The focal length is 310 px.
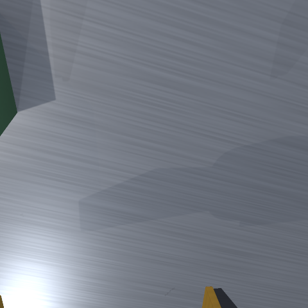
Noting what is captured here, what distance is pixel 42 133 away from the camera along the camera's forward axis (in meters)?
0.12

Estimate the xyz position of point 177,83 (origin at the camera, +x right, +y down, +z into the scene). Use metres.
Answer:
(0.009, -0.027, 0.119)

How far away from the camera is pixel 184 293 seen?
171mm

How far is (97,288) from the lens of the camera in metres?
0.16

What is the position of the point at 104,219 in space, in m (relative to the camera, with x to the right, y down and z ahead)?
(-0.023, 0.031, 0.142)

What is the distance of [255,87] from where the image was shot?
0.12 metres

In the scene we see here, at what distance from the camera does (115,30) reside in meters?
0.11

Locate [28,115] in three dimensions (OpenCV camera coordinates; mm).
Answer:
(-49, -15, 114)

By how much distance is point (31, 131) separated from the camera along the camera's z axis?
11.7cm

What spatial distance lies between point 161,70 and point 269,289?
13.5 cm

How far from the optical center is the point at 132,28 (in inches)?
4.23

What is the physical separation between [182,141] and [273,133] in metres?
0.04

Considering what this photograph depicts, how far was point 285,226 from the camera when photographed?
160 mm

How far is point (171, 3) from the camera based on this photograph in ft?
0.35
